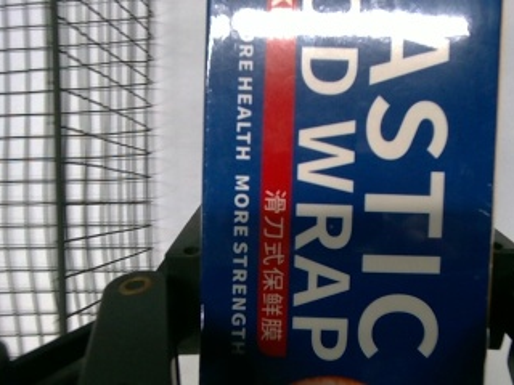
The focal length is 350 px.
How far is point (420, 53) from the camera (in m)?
0.05
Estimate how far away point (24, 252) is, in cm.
20.5
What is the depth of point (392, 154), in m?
0.06
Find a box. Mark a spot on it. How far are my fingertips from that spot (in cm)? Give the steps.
Where the fingertips would meet: pixel (325, 212), depth ≈ 11.2 cm
Box: pixel (358, 161), depth ≈ 5.5 cm
Forward = object depth - fingertip depth = 5.5 - 11.2 = -5.7 cm
Right of the fingertips ≈ 0.1 cm
Down from the fingertips ≈ -1.1 cm
Distance = √(forward² + right² + down²) = √((-5.7)² + 0.1² + (-1.1)²) = 5.8 cm
